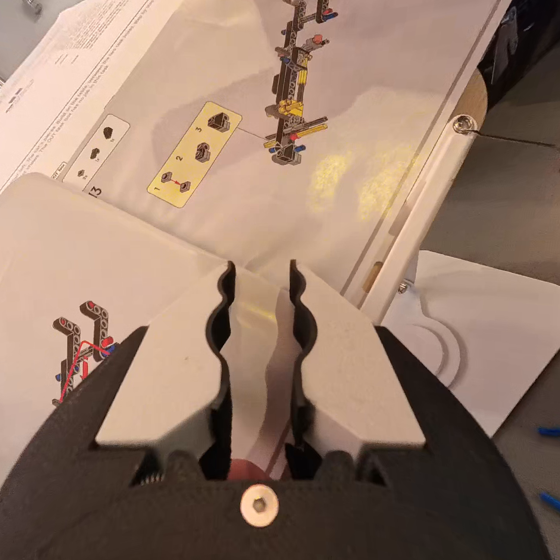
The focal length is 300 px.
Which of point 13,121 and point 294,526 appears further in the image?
point 13,121

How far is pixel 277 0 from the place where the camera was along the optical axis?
21.7 cm

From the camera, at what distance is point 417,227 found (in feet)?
0.534

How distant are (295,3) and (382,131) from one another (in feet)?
0.374

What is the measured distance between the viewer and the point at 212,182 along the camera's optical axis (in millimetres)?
181

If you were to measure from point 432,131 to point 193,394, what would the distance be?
19.6cm

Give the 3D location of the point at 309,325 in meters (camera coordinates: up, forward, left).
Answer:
(-0.015, 0.096, -0.009)

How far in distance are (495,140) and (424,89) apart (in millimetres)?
256

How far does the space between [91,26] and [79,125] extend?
0.379 feet

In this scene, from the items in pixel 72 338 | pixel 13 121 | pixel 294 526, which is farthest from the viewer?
pixel 13 121

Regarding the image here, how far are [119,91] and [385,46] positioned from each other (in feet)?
0.571

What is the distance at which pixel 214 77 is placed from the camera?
20.1cm

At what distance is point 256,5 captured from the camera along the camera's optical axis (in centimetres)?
21.6

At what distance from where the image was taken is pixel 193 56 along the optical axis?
205 millimetres

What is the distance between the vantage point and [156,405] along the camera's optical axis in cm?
6.6

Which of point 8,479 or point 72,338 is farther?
point 72,338

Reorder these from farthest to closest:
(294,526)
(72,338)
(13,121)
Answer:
1. (13,121)
2. (72,338)
3. (294,526)

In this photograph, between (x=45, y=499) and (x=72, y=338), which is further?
(x=72, y=338)

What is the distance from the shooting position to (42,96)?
0.757 ft

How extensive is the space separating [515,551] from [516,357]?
0.840 ft

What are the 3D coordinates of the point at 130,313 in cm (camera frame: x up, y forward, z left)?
(-1.9, 15.1, 7.9)

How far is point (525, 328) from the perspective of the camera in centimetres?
26.0

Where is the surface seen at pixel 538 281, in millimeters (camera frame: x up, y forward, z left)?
(-4, 272, -219)
